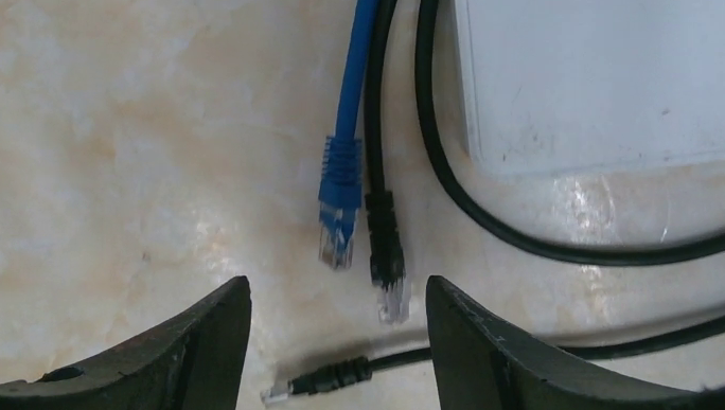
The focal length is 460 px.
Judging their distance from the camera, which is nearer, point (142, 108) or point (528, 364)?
point (528, 364)

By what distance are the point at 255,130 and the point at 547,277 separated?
0.114 metres

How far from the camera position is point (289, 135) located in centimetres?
16.0

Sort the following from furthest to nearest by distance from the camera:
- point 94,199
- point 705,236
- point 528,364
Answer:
point 94,199
point 705,236
point 528,364

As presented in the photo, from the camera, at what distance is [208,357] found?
99mm

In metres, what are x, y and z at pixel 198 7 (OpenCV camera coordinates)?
(-0.054, -0.065, 0.152)

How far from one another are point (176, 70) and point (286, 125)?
0.043 m

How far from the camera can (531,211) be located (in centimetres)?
15.5

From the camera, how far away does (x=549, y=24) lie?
0.399ft

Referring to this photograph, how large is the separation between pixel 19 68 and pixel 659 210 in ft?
0.755

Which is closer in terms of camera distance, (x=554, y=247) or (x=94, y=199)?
(x=554, y=247)

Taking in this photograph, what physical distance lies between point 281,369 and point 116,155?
0.351 feet

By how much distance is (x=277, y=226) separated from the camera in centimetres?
17.0

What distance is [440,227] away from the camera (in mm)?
161

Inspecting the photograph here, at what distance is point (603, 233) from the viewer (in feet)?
0.504

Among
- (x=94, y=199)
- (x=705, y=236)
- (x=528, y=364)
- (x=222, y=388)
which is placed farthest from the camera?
(x=94, y=199)

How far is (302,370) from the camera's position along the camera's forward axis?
0.186m

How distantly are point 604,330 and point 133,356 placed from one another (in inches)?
6.01

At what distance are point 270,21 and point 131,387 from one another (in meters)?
0.122

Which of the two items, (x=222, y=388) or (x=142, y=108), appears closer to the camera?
(x=222, y=388)

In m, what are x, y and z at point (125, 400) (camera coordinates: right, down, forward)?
(-0.033, 0.027, 0.061)

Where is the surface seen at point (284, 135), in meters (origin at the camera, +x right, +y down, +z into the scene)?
(-0.027, -0.024, 0.160)

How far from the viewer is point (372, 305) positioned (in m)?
0.173
